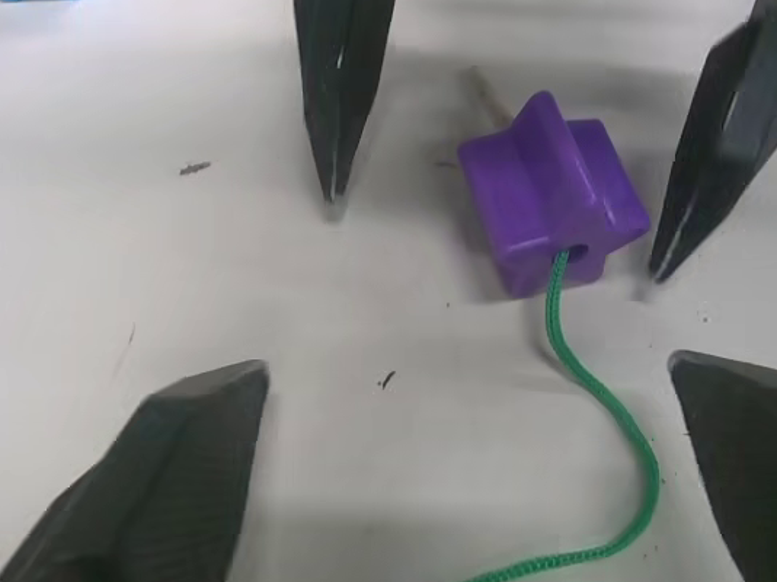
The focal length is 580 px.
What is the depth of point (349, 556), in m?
0.10
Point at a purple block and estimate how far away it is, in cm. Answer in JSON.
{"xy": [553, 192], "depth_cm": 11.3}
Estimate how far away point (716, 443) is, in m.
0.09
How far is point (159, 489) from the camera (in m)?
0.06
